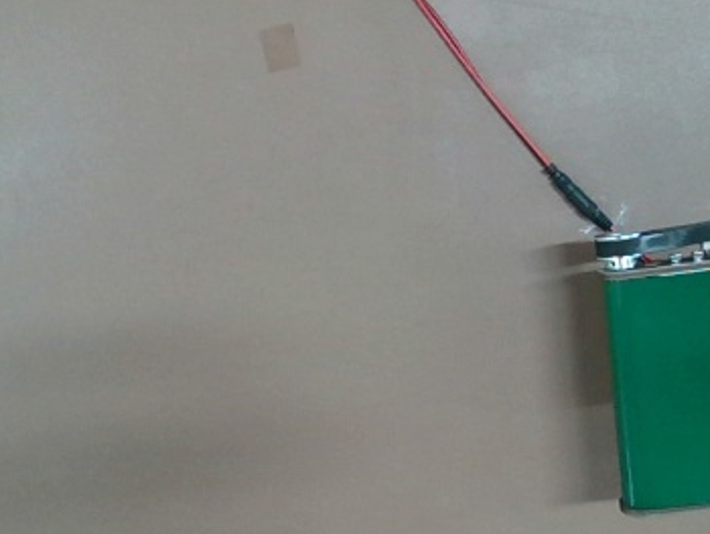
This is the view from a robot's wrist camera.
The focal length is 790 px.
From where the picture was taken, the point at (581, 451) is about 56.8 centimetres away.
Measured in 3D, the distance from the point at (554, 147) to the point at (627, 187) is 5.7 centimetres.
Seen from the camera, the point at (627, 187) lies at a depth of 54.5 centimetres.
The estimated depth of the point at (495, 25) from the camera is 53.4 centimetres.
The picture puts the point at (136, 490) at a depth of 57.8 centimetres.
